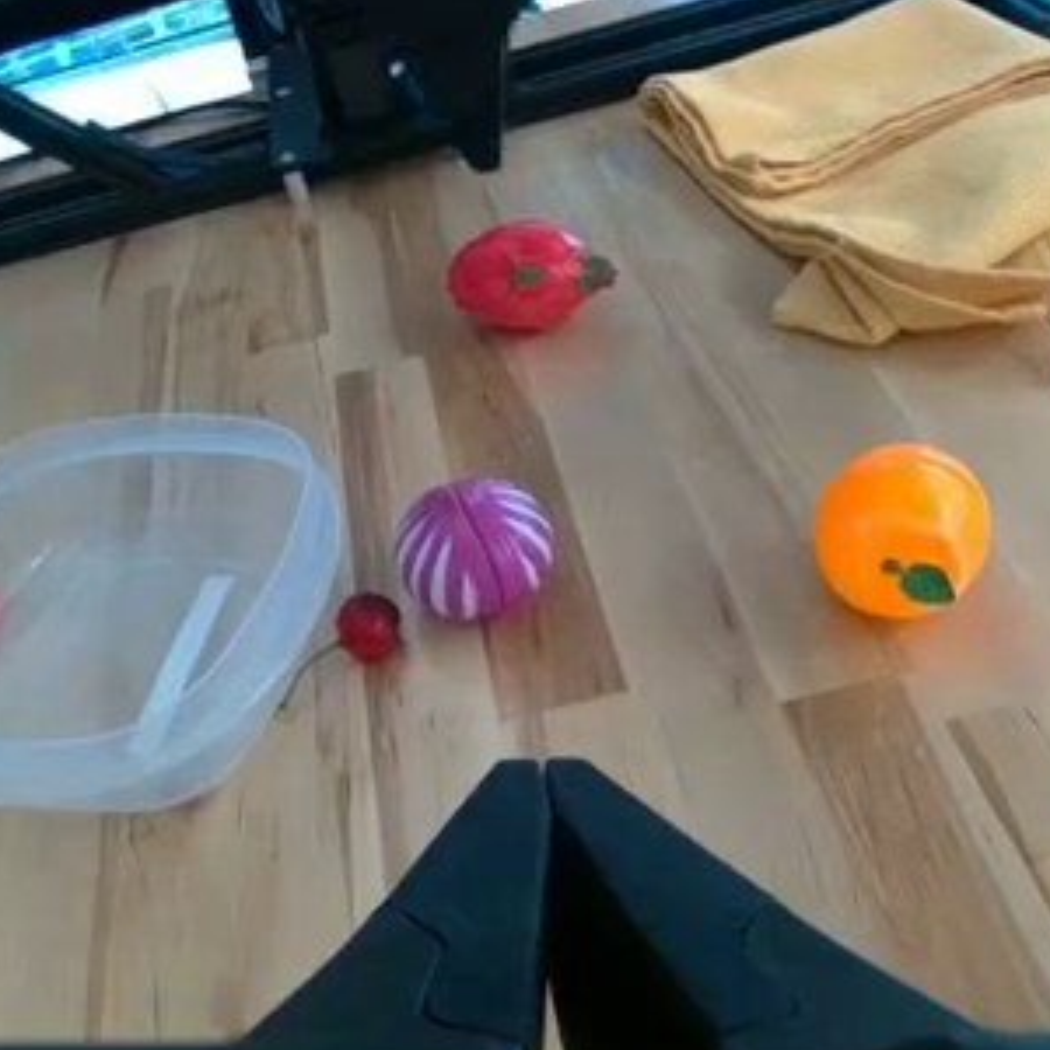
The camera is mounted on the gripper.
(1) To carry the red fruit at (530, 271) over to the orange fruit at (901, 523), should the arm head toward the left side of the frame?
Solution: No
(2) Would someone who claims the orange fruit at (901, 523) lies right of the image centre be mistaken?
Solution: No
(3) Relative to the red fruit at (530, 271), does the orange fruit at (901, 523) belong to the foreground or the background of the shot?
Solution: The foreground
(4) First claim: the orange fruit at (901, 523) is nearer the camera than the red fruit at (530, 271). Second claim: the red fruit at (530, 271) is nearer the camera than the orange fruit at (901, 523). Which is false, the first claim or the second claim?
Solution: The second claim
(5) To drag a selection box from the center of the orange fruit at (901, 523) to the center of the red fruit at (530, 271) in top-origin pixel coordinates, would the y displacement be positive or negative?
Solution: Negative
